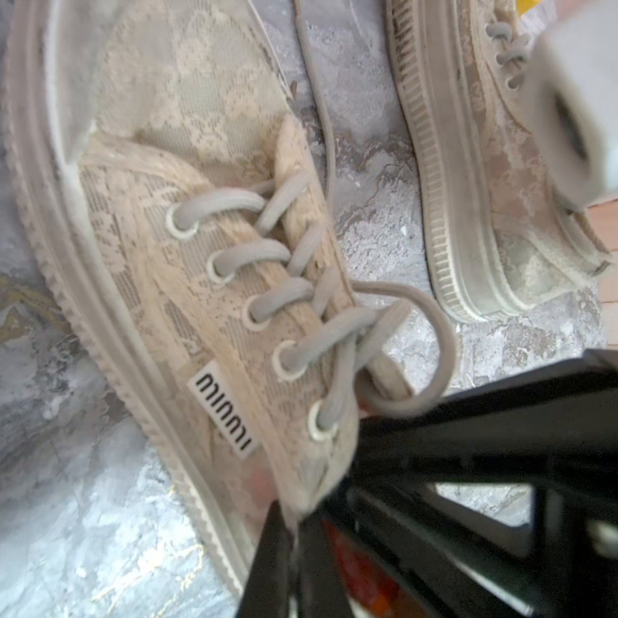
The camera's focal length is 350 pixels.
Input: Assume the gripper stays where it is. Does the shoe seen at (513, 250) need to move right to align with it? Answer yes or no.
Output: No
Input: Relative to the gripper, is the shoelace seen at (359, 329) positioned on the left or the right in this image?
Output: right
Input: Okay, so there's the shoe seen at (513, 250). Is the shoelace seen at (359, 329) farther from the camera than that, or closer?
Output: closer
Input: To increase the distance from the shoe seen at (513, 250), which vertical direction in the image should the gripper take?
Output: down
